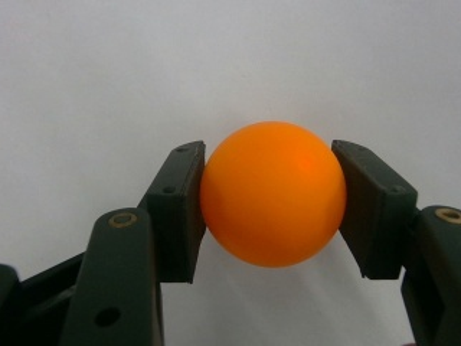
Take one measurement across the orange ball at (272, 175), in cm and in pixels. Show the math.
True size: about 4.2 cm
Edges: (272, 121), (272, 265)
Size in the image = 265 - 121 = 144 px
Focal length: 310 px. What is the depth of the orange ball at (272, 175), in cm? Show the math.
Depth = focal length * true size / size in the image = 310 * 4.2 / 144 = 9.0 cm
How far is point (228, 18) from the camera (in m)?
0.134
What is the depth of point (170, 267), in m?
0.081
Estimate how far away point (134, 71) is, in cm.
13.4
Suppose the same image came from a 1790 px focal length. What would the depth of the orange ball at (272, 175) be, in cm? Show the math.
Depth = focal length * true size / size in the image = 1790 * 4.2 / 144 = 52.2 cm
